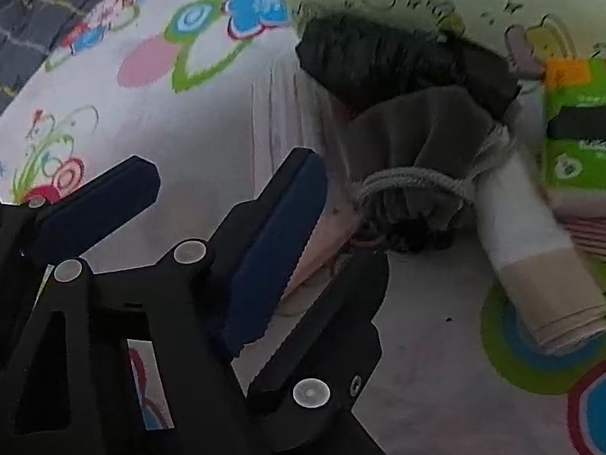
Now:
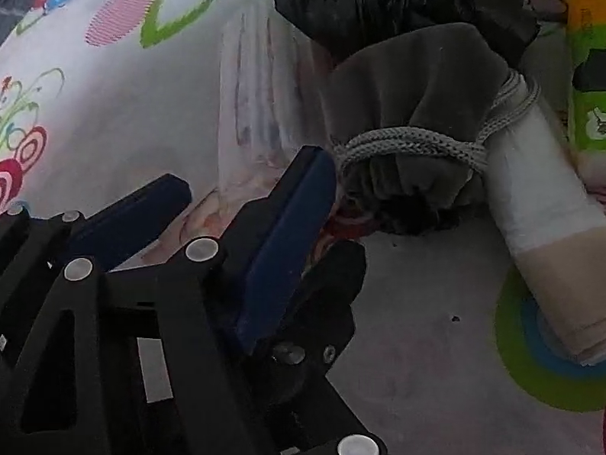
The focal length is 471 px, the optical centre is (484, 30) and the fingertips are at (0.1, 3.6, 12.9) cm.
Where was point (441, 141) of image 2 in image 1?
[438, 178]
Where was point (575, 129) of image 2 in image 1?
[546, 170]
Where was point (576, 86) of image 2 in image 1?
[549, 135]
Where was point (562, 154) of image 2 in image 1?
[536, 190]
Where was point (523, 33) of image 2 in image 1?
[506, 92]
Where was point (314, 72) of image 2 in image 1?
[333, 121]
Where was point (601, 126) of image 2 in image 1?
[566, 168]
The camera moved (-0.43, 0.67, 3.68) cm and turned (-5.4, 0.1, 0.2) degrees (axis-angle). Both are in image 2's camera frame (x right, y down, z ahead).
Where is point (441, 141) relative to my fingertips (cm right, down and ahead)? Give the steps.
Match in image 1: (438, 178)
Lens distortion: too large to triangulate
Estimated depth ≈ 11.5 cm
Right of the camera = (x - centre x) · depth / focal length = (441 - 484) · 11.5 / 471 = -1.0 cm
Down from the camera = (y - centre y) · depth / focal length = (141 - 30) · 11.5 / 471 = 2.7 cm
From the fingertips = (right, down, depth) - fingertips = (-1.0, 2.7, 11.5) - (0.1, 3.6, 12.9) = (-1.1, -0.9, -1.4) cm
Is that point where the fingertips would close? maybe
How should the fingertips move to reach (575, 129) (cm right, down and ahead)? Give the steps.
Match in image 1: (546, 170)
Lens distortion: small
With the camera's turn undone = (546, 170) rotated by (5.4, -0.1, -0.2) degrees = (544, 123)
Disparity in x = 544 - 575 = -31 px
Pixels from centre = 544 - 484 = 60 px
Depth = (focal length · move right - pixels from centre · move ahead) / disparity = (471 · (-0.43) - 60 · 3.68) / (-31) = (-202.53 - 220.8) / (-31) = -423.33 / (-31) = 13.7 cm
Right of the camera = (x - centre x) · depth / focal length = (575 - 484) · 13.7 / 471 = 2.6 cm
Down from the camera = (y - centre y) · depth / focal length = (129 - 30) · 13.7 / 471 = 2.9 cm
From the fingertips = (right, down, depth) - fingertips = (2.6, 2.9, 13.7) - (0.1, 3.6, 12.9) = (2.5, -0.7, 0.8) cm
Is that point where the fingertips would close? maybe
